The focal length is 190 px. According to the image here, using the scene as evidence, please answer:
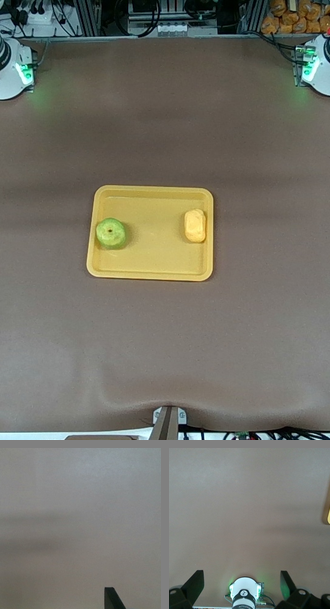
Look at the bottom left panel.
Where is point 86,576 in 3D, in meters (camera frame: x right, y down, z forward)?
(0.018, 0.174, 0.680)

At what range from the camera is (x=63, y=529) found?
638 mm

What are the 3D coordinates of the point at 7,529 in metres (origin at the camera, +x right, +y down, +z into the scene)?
(-0.255, 0.003, 0.630)

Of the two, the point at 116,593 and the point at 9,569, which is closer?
the point at 116,593

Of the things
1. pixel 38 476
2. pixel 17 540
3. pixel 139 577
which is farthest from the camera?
pixel 139 577

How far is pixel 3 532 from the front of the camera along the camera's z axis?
632 millimetres

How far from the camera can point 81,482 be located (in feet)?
1.99

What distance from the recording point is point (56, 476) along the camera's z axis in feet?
1.96

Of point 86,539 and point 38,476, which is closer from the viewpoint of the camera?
point 38,476

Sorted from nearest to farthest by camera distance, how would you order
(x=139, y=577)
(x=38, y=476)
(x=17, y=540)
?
(x=38, y=476)
(x=17, y=540)
(x=139, y=577)

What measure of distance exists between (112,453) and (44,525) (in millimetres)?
321

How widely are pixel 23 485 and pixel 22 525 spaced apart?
135 millimetres

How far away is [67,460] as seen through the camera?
23.16 inches

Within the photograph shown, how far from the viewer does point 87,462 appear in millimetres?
593

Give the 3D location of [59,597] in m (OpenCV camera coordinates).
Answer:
(-0.079, 0.257, 0.695)

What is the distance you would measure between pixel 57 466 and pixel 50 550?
0.937 feet

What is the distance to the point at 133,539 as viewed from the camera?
0.66 metres

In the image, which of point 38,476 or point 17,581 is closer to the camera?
point 38,476

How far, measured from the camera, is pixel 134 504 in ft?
2.06

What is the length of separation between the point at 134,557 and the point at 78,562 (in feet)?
0.64

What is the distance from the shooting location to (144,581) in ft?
2.27

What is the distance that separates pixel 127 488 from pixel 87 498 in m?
0.13

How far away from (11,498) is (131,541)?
43.1 centimetres
